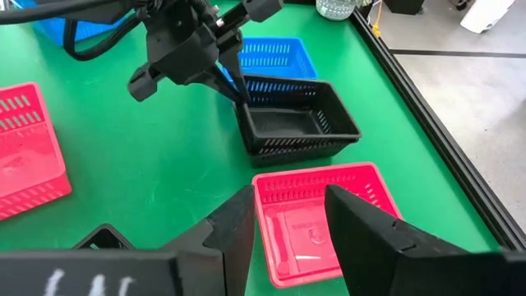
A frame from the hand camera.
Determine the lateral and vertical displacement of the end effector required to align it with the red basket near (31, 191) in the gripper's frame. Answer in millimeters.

243 mm to the left, 75 mm down

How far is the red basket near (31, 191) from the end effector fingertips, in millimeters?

around 288 mm

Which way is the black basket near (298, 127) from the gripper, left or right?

right

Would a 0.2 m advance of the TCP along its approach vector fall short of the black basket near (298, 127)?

yes

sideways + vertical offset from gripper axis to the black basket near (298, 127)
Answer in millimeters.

42 mm to the right, 55 mm down

